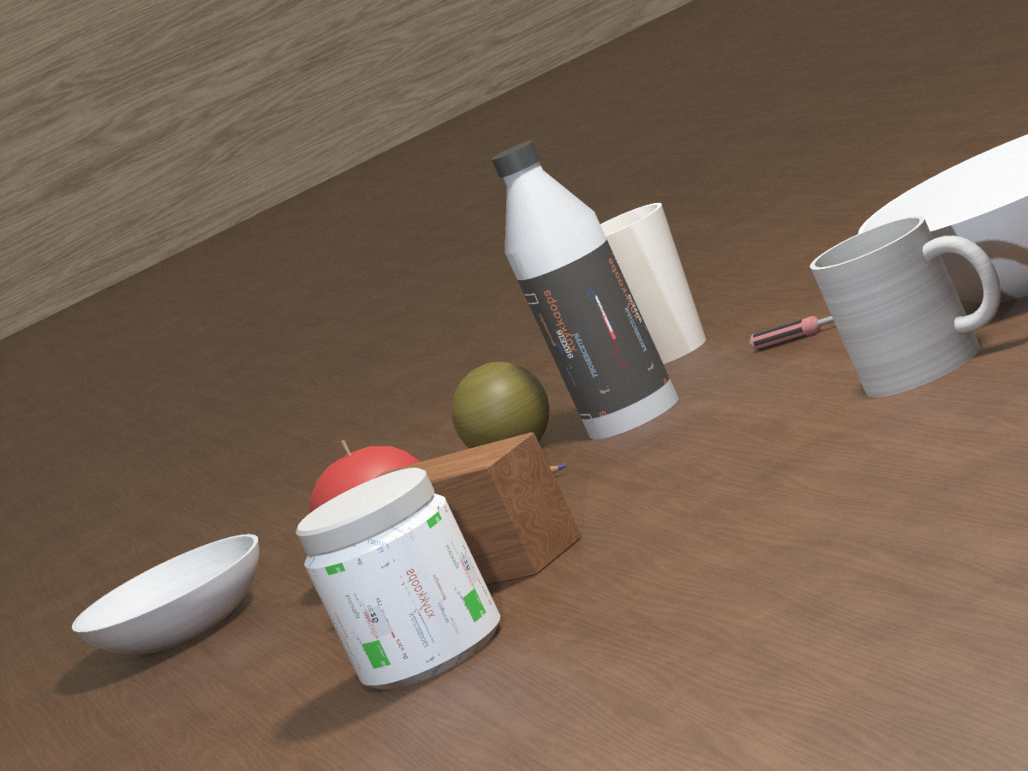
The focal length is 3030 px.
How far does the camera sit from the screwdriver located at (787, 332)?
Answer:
Somewhere near 6.6 ft.
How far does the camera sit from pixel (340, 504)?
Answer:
Somewhere near 5.4 ft.
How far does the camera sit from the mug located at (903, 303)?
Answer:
Somewhere near 5.8 ft.
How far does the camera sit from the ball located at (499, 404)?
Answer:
Somewhere near 6.7 ft.
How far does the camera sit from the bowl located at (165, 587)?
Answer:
Somewhere near 6.7 ft.
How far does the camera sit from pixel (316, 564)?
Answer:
Somewhere near 5.4 ft.
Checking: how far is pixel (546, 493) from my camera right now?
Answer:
Somewhere near 5.8 ft.
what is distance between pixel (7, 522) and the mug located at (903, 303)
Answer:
Straight line: 4.0 ft.
